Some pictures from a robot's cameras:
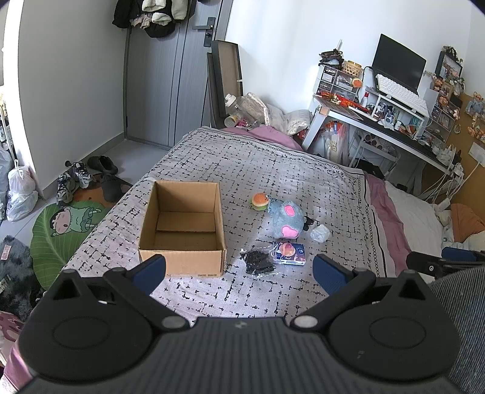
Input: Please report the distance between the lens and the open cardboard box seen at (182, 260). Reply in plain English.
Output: Looks like 381 millimeters.
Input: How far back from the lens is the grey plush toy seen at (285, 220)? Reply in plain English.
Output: Maybe 506 millimeters.
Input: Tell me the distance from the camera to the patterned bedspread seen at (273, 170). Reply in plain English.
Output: 810 millimeters or so.
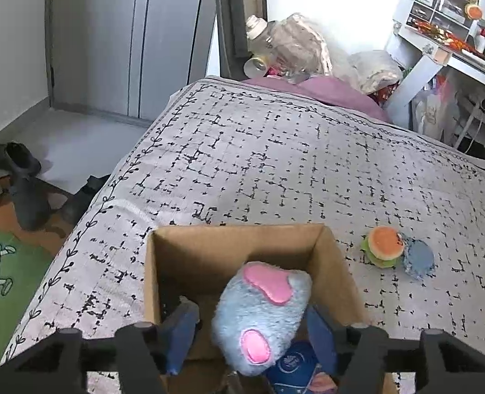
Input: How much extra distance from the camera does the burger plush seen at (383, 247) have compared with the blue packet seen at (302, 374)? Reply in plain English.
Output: The burger plush seen at (383, 247) is 135 millimeters farther back.
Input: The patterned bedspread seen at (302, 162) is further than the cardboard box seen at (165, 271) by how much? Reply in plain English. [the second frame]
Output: Estimated 256 millimeters.
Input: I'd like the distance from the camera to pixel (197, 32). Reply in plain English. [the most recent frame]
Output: 1188 millimeters or so.
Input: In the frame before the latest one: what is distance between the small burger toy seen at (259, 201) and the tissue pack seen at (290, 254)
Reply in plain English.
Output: ~183 millimeters
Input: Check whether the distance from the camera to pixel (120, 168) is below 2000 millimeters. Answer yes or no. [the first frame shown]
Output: Yes.
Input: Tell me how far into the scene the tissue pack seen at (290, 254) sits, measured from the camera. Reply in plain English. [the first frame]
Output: Roughly 489 millimeters.
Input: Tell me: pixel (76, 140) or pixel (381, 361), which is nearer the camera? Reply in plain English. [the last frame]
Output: That would be pixel (381, 361).
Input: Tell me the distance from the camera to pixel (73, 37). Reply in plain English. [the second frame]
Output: About 1263 millimeters from the camera.
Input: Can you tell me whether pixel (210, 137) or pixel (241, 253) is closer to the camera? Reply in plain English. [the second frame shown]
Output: Pixel (241, 253), it seems.
